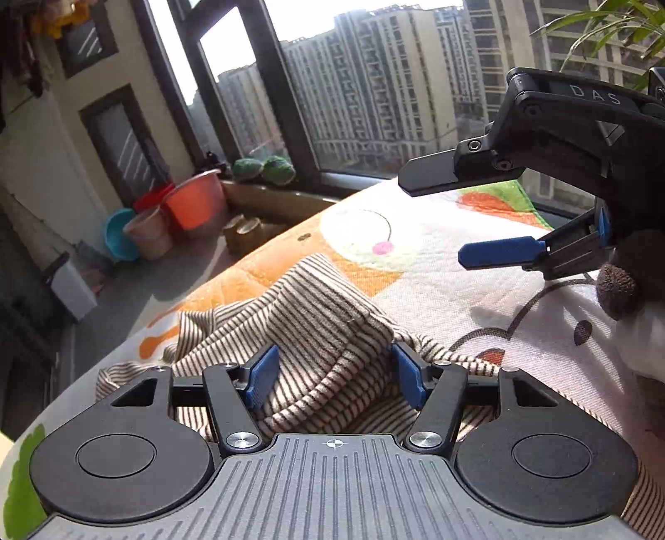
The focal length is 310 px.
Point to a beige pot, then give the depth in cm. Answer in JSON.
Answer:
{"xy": [152, 235], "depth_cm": 157.5}

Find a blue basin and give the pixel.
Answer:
(119, 237)

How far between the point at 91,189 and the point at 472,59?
2.254 metres

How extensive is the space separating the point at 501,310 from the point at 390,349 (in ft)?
0.283

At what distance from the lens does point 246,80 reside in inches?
46.91

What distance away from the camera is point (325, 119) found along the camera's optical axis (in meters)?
1.037

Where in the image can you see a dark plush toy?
(624, 283)

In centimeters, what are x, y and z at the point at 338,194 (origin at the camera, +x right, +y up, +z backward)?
(1.1, 28.7, -107.0)

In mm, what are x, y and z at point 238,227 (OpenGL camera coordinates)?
(-432, 218, -1334)

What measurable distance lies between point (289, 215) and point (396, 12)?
93.1 cm

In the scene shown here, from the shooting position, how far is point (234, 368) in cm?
9.8

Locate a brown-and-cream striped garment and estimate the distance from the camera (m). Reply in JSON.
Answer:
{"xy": [316, 328], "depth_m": 0.133}

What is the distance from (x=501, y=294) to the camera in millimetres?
176

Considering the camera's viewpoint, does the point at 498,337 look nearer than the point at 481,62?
Yes

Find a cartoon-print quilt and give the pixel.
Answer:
[457,266]

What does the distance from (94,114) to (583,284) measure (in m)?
2.484

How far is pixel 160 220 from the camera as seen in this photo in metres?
1.601

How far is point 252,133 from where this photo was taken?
56.44 inches

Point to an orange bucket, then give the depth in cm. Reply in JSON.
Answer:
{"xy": [195, 204], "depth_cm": 158.4}

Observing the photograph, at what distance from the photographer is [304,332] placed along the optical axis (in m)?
0.135

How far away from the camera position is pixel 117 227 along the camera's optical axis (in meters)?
1.688

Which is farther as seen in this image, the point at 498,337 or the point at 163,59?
the point at 163,59

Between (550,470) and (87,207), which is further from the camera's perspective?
(87,207)
